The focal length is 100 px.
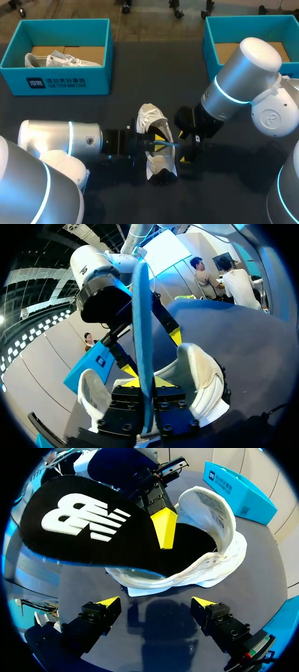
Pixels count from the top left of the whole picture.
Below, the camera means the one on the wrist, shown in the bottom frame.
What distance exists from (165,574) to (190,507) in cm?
8.6

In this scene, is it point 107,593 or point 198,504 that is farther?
point 107,593

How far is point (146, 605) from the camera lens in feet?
0.581

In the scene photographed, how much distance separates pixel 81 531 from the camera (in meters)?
0.040

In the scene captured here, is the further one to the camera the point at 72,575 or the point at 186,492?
the point at 72,575

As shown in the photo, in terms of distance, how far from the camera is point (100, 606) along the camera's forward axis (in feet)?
0.230

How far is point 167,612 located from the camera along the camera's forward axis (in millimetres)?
168

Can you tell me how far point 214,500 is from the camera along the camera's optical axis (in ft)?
0.202

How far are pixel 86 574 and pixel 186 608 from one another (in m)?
0.255

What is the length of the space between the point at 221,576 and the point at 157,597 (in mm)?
125

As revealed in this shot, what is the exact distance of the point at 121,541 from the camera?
61 millimetres

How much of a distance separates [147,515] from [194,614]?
0.113 meters

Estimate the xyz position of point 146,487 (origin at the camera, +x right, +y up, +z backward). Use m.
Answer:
(-0.012, 0.093, -0.094)

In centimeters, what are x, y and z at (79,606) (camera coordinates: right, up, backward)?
(-20.1, -11.3, -18.0)

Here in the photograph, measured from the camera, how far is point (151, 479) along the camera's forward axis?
0.086m

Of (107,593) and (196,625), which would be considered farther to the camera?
(107,593)

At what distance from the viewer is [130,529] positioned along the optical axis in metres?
0.068
